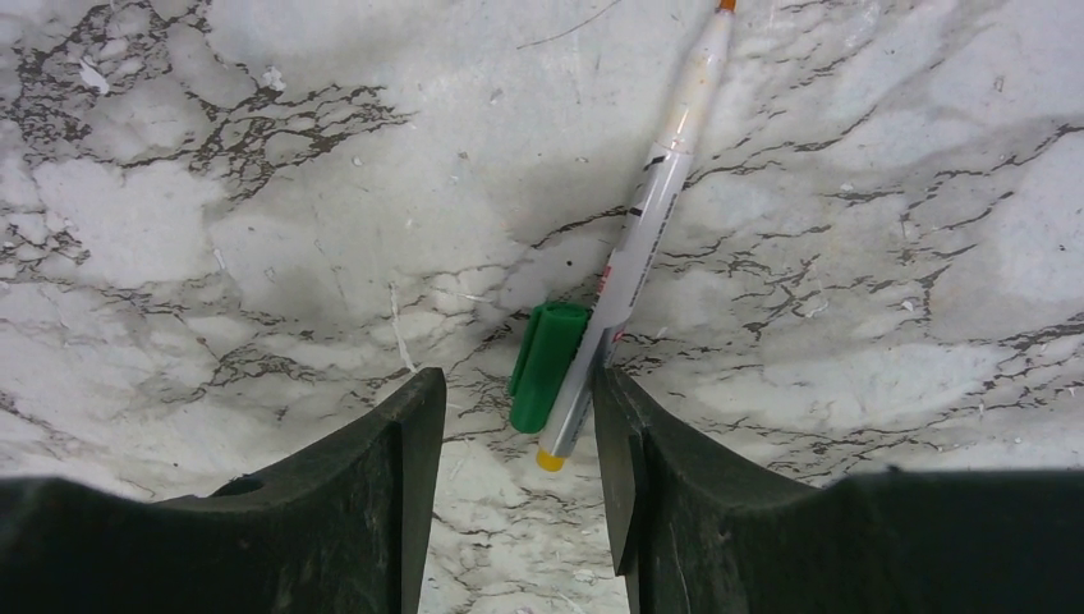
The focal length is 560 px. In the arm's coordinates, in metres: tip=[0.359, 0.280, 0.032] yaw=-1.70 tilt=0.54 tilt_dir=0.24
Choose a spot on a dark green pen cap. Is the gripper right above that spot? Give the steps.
Dark green pen cap: at (559, 319)
Spot straight below the gripper: (526, 367)
Gap right in the image ~ 0.009 m
Gap up in the image ~ 0.015 m
Image right, in the arm's axes = (cos(yaw), sin(yaw)) = (cos(-1.70), sin(-1.70)) = (-0.129, -0.992)
Image up, in the arm's axes = (-sin(yaw), cos(yaw)) = (0.992, -0.129)
Move = gap right * image right + gap up * image up = 0.009 * (-0.129, -0.992) + 0.015 * (0.992, -0.129) = (0.014, -0.011) m
Target = tip + move = (0.359, 0.280) + (0.014, -0.011) = (0.373, 0.269) m
Distance to move = sqrt(0.014**2 + (-0.011)**2) = 0.018 m
Lined up (within 0.02 m)? 0.018 < 0.02, so yes
